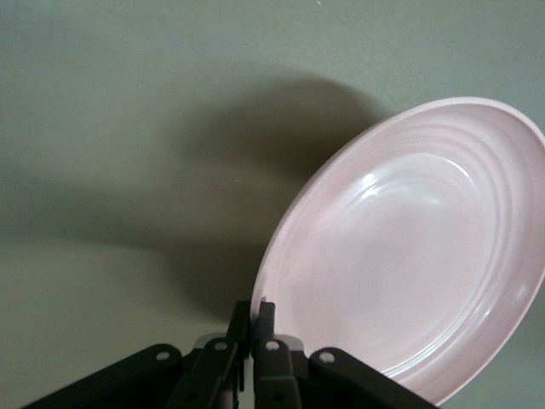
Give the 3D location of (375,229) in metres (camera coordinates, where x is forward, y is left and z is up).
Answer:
(0.182, -0.056, -0.012)

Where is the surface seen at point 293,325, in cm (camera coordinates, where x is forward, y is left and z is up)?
(17.6, -1.0, -6.3)

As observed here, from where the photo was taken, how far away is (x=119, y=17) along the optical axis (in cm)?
17.1

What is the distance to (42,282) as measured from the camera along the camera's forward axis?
0.714 ft

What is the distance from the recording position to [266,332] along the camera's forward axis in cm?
13.1

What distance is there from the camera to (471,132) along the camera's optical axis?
6.24 inches

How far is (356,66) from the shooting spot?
0.21 metres

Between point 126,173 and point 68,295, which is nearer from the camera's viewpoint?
point 126,173

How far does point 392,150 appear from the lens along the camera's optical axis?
158mm

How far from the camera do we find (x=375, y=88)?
0.712ft

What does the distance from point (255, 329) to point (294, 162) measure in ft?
0.38

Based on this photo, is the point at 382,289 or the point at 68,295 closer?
the point at 382,289

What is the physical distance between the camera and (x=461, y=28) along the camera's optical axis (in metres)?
0.21

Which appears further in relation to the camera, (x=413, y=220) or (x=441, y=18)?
(x=441, y=18)

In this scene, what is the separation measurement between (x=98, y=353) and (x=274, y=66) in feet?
0.80

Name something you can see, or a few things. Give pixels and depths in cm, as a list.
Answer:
- pink plate (410, 246): 19.2 cm

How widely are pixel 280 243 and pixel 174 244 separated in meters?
0.11
